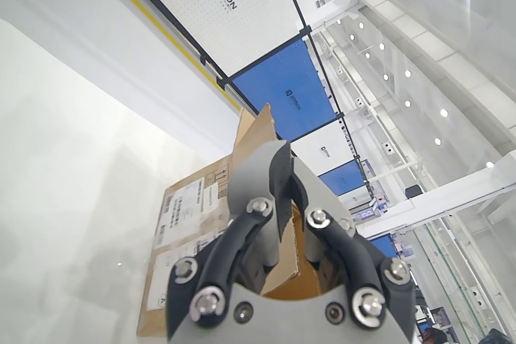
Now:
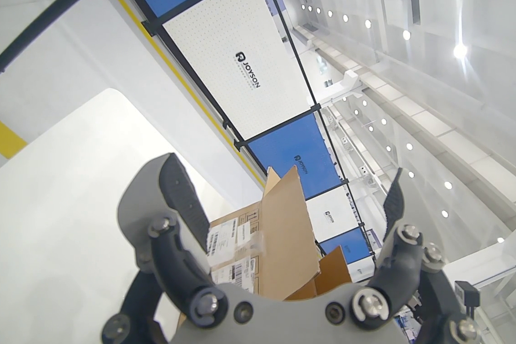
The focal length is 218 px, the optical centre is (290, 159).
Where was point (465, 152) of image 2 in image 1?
[465, 77]
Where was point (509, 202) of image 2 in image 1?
[504, 128]
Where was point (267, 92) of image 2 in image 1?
[246, 14]
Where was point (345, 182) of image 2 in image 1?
[340, 116]
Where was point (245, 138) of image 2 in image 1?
[228, 74]
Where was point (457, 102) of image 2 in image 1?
[462, 20]
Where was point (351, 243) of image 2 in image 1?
[347, 175]
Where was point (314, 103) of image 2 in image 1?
[303, 26]
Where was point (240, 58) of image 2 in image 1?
out of view
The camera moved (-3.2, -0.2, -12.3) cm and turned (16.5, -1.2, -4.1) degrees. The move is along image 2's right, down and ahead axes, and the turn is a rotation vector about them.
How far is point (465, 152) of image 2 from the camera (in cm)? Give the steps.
Match in image 1: (465, 77)
Lens distortion: too large to triangulate
Depth by eye ≈ 748.4 cm
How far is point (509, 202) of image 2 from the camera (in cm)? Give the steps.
Match in image 1: (504, 128)
Lens distortion: too large to triangulate
Depth by eye ≈ 616.5 cm
